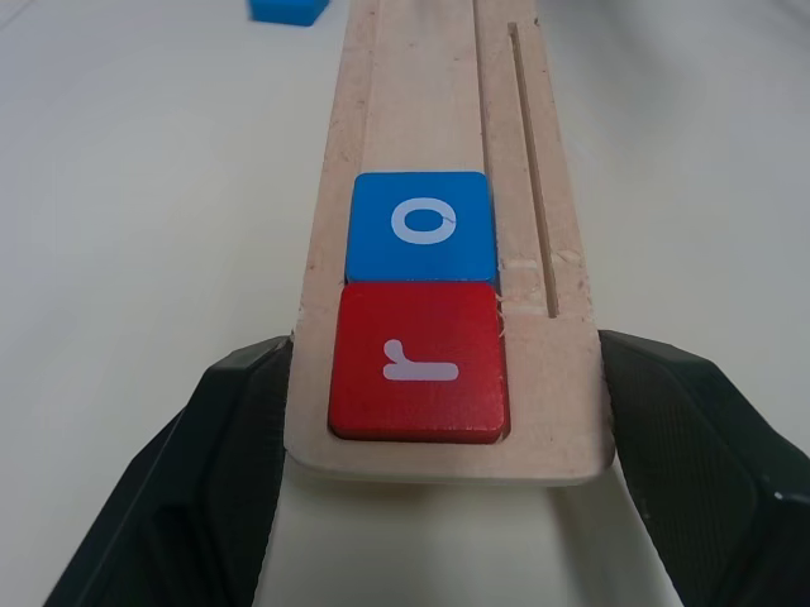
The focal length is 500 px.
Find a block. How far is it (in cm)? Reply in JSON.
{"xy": [418, 369], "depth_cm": 8.9}
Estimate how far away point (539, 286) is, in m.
0.104
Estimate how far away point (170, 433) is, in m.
0.068
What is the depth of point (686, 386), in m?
0.070
